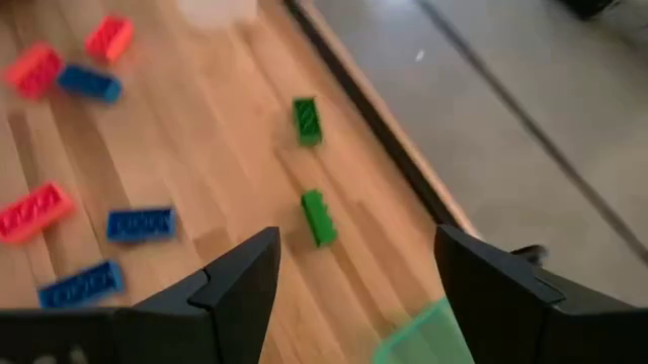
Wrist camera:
Q1. Would moving the blue block at x=95, y=282 rightward in the camera view bring it horizontally closer to the green block at x=316, y=208?
A1. yes

Q2. To slide the blue block at x=95, y=282 until it touches the green block at x=316, y=208, which way, right or left, must the blue block at x=95, y=282 be pushed as seen in the image?
A2. right

Q3. Using top-left origin pixel coordinates, which of the green block at x=316, y=208 or the blue block at x=95, y=282 has the minimum vertical coordinate?
A3. the green block

